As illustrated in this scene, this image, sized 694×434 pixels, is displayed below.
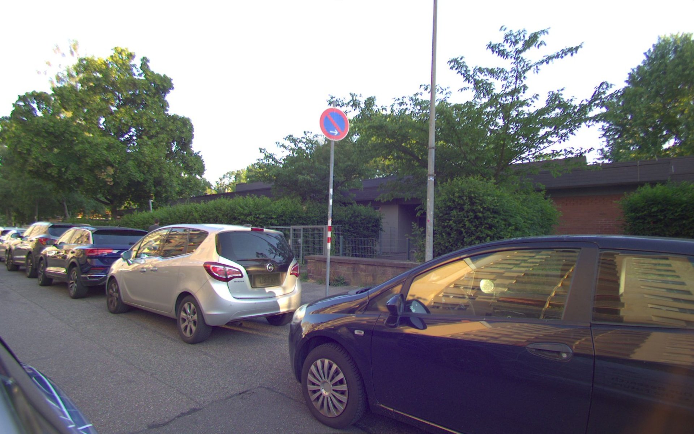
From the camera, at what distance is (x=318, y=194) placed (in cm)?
1626

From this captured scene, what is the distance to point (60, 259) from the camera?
8.25 m

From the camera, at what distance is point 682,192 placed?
10.7m

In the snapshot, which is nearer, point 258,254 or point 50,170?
point 258,254

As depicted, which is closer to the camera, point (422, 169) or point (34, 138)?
point (422, 169)

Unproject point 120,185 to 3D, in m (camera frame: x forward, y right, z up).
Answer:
(21.27, -13.03, 1.71)

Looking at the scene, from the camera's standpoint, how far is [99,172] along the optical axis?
20428 millimetres

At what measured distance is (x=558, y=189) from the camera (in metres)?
15.4

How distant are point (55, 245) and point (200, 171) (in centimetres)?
1956

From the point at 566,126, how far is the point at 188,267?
30.7 ft

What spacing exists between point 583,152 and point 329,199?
9.77 m

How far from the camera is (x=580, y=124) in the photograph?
10.2 metres

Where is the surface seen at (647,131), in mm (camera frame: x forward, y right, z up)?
(37941, 32173, 8634)

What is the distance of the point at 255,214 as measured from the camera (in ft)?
40.9

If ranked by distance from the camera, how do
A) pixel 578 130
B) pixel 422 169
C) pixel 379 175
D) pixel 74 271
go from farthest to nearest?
1. pixel 379 175
2. pixel 422 169
3. pixel 578 130
4. pixel 74 271

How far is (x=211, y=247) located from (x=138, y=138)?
2403 cm

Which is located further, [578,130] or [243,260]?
[578,130]

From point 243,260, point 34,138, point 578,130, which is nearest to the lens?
point 243,260

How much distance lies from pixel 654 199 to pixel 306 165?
39.1 ft

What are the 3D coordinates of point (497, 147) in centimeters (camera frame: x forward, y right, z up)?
(1030, 444, 189)

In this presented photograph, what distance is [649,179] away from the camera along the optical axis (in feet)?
41.9

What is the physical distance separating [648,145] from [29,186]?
59.0 metres

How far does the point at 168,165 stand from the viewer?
74.2ft
